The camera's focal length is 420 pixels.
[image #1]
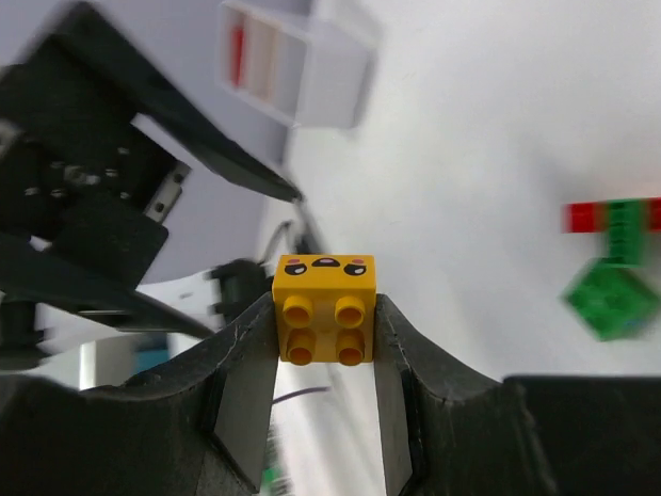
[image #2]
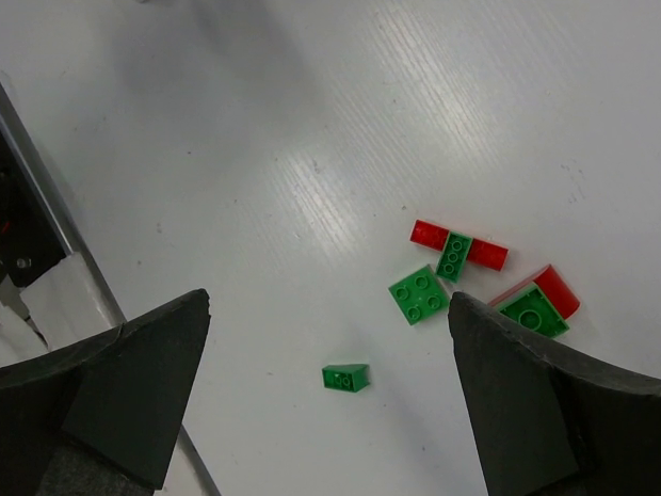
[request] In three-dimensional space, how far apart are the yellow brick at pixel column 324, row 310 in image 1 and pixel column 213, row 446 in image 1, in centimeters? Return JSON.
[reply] {"value_cm": 6}
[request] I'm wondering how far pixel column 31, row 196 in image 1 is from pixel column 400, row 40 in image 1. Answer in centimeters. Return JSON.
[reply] {"value_cm": 35}
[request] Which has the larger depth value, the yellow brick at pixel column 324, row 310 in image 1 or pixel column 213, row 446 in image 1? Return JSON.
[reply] {"value": "yellow brick at pixel column 324, row 310 in image 1"}
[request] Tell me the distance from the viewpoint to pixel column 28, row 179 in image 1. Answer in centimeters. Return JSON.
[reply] {"value_cm": 19}
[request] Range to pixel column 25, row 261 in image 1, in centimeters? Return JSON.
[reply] {"value_cm": 17}
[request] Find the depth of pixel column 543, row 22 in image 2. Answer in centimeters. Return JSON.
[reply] {"value_cm": 27}
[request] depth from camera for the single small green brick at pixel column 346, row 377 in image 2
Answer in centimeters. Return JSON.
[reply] {"value_cm": 32}
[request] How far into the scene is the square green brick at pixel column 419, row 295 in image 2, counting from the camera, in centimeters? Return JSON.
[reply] {"value_cm": 29}
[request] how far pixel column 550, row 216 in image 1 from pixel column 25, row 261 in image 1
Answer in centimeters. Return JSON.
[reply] {"value_cm": 28}
